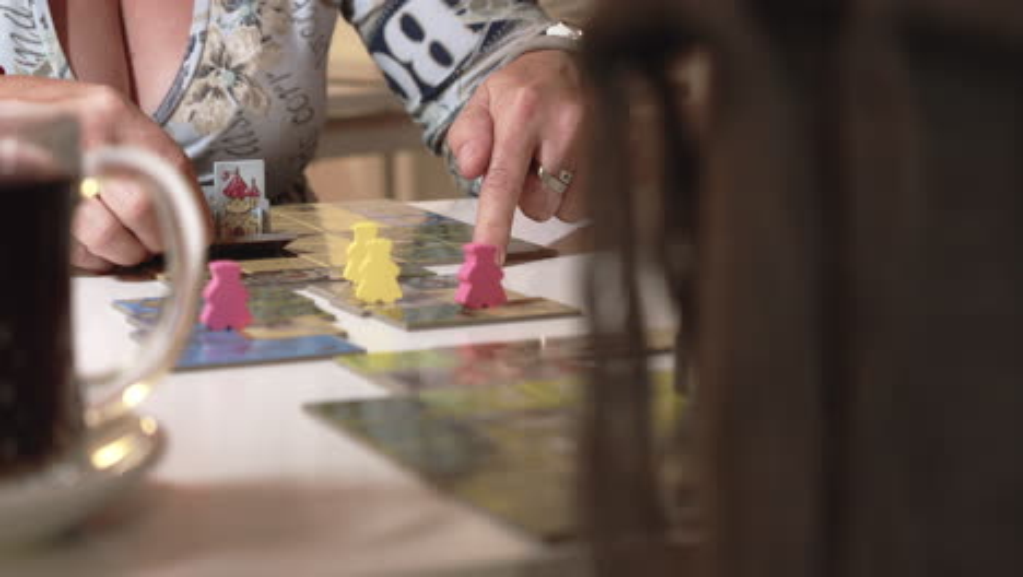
Would you say the board game card is wider than 0.6 inches?
a: No b: Yes
b: Yes
Distance from camera: which is greater, the board game card or the pink game piece at (226, 298)?
a: the board game card b: the pink game piece
a: the board game card
Size comparison between the glass mug handle and the pink game piece at (226, 298), please. Which is bigger?
a: the glass mug handle b: the pink game piece
a: the glass mug handle
The yellow game piece at (379, 274) is how far from the camera?
a: 38 inches b: 59 inches
a: 38 inches
For this image, determine the depth of the glass mug handle.
a: 13 inches b: 116 inches c: 27 inches d: 56 inches
c: 27 inches
